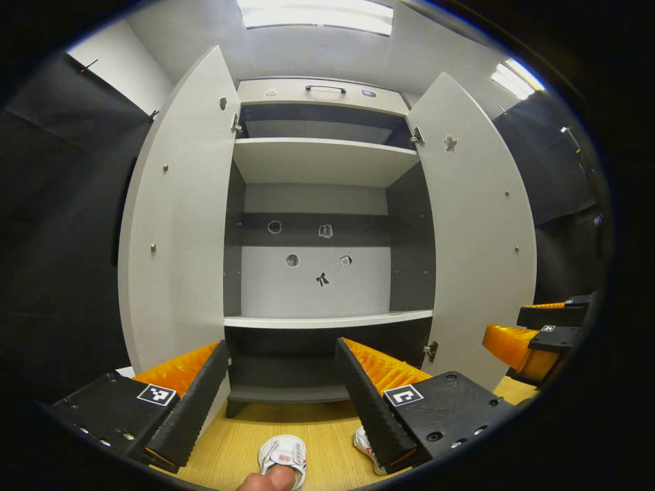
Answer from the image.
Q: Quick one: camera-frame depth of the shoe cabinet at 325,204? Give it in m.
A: approximately 0.659 m
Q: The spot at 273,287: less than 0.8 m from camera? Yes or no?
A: yes
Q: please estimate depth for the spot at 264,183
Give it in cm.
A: approximately 63.4 cm
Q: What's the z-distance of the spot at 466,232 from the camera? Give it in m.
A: approximately 0.354 m
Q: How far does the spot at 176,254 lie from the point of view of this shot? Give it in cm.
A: approximately 20.6 cm
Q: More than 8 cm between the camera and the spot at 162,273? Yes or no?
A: yes
